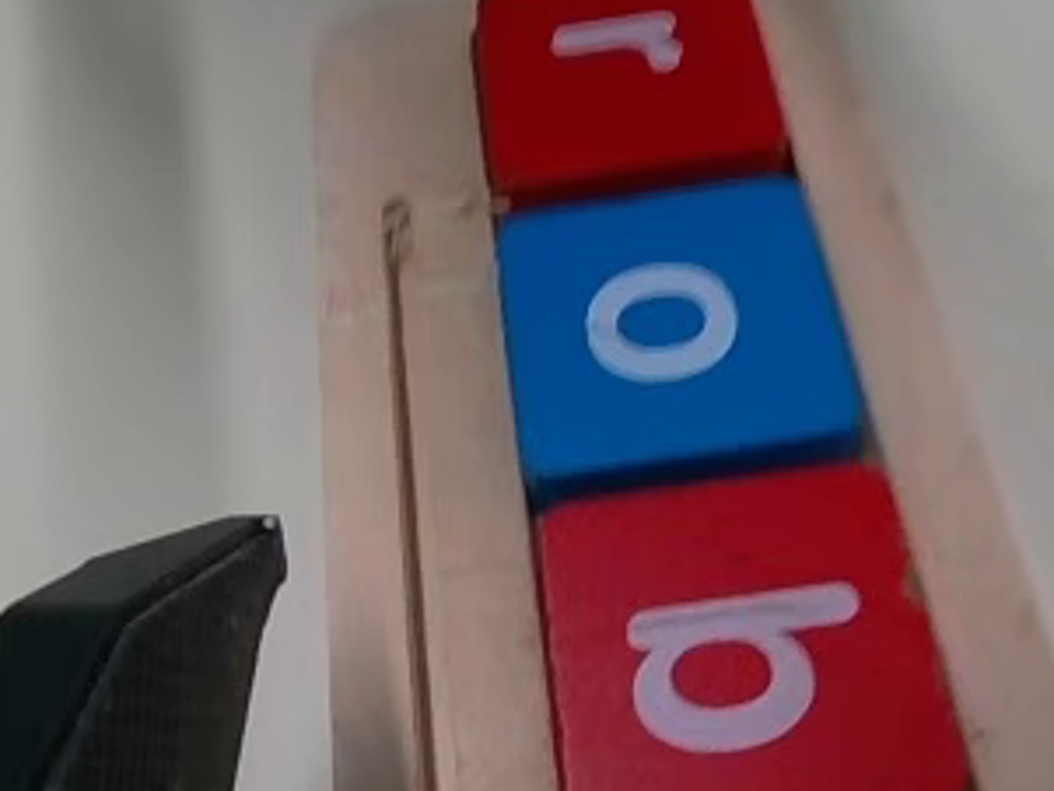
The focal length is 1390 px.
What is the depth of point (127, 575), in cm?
8.4
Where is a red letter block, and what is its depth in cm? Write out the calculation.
Location: (747, 684)
Endpoints: (554, 696), (932, 643)
Apparent span = √((932 − 554)² + (696 − 643)²) = 382 px
True span ≈ 3.2 cm
Distance = focal length × true span / apparent span = 1390 × 3.2 / 382 = 11.6 cm
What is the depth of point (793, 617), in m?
0.117
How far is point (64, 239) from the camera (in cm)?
15.8
